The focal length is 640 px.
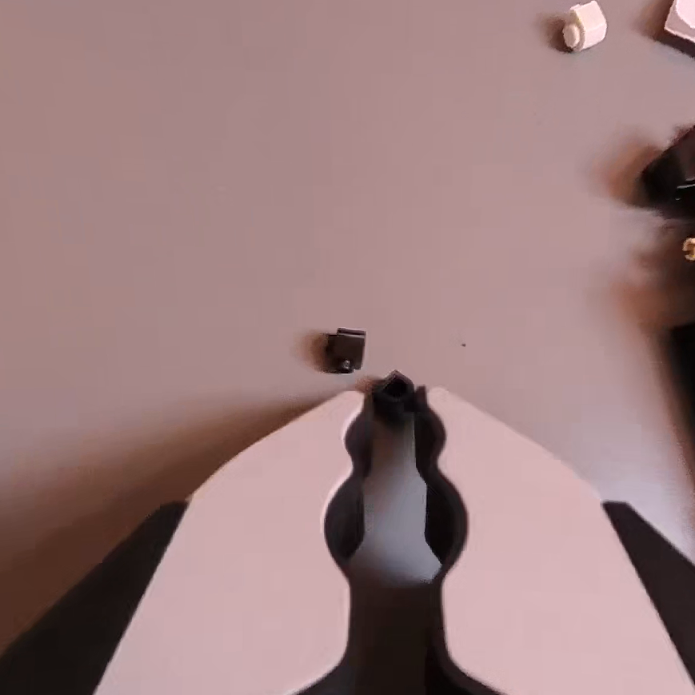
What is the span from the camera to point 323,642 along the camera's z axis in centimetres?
7.0

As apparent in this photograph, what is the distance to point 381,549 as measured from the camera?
13.8 cm

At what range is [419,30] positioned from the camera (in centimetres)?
17.5

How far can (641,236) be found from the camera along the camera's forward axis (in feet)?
0.53

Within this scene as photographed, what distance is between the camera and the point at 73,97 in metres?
0.17
